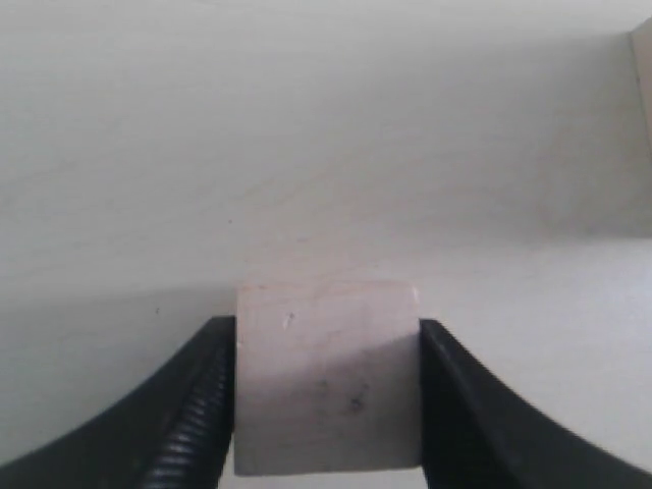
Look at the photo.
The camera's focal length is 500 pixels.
range to point (327, 150): 168 millimeters.
camera range to point (230, 191): 161 millimeters.
distance from point (206, 329) to point (58, 303): 68 millimeters.
depth at point (47, 22): 159 millimeters.
point (58, 303) distance from lens: 149 millimeters.
point (47, 22) to point (405, 377) dist: 151 millimeters.
distance from camera to point (405, 377): 107 millimeters.
